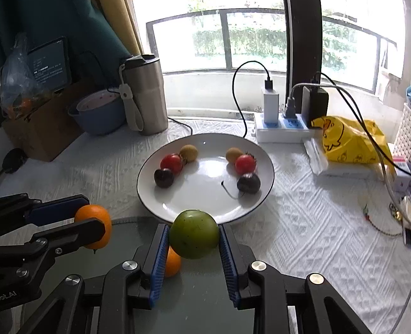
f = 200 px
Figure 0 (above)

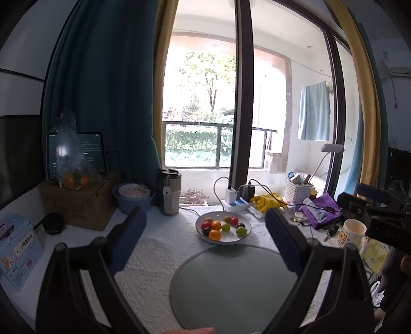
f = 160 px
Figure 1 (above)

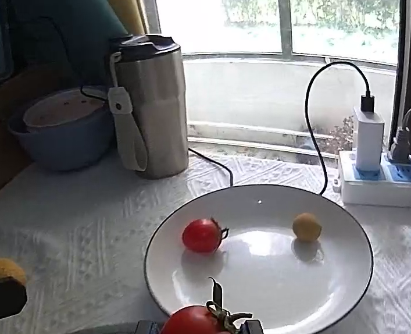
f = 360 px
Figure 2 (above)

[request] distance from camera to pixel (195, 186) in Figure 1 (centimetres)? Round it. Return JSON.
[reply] {"value_cm": 208}
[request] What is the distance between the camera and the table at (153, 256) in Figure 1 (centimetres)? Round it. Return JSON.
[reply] {"value_cm": 34}
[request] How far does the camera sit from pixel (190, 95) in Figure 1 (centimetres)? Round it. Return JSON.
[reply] {"value_cm": 148}
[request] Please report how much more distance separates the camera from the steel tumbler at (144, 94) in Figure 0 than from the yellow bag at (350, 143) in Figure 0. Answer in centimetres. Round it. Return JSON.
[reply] {"value_cm": 12}
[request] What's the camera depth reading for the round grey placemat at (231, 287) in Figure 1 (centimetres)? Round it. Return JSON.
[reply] {"value_cm": 26}
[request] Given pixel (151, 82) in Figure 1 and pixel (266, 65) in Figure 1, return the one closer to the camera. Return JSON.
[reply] {"value": "pixel (151, 82) in Figure 1"}
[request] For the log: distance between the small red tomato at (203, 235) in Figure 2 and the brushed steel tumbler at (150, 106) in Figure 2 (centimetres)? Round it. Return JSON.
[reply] {"value_cm": 16}
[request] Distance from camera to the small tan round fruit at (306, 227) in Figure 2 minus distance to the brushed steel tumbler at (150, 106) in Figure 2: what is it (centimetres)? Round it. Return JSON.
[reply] {"value_cm": -9}
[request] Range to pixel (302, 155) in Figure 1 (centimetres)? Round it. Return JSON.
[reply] {"value_cm": 220}
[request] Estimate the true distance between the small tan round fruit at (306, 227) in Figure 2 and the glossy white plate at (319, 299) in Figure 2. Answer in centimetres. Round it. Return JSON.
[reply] {"value_cm": 7}
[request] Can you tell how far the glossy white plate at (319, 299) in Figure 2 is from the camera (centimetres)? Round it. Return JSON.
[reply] {"value_cm": 24}
